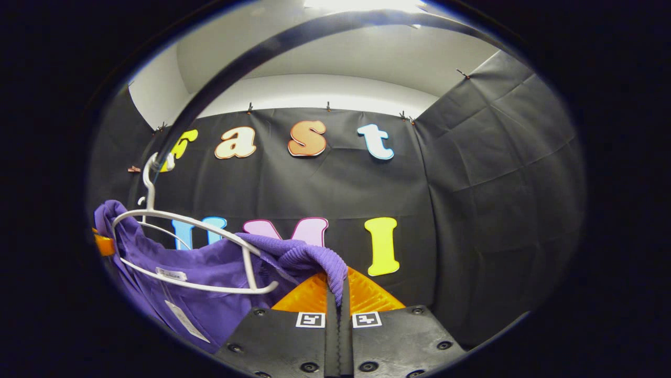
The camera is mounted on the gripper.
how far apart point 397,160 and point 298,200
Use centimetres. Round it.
I'd say 58 centimeters.
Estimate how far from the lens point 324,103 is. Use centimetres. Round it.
Maybe 100 centimeters.
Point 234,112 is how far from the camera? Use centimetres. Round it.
I'd estimate 80 centimeters.
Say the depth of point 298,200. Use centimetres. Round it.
The depth is 69 centimeters.
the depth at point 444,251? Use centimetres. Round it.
Roughly 70 centimeters from the viewpoint.
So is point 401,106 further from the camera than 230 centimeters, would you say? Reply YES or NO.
NO
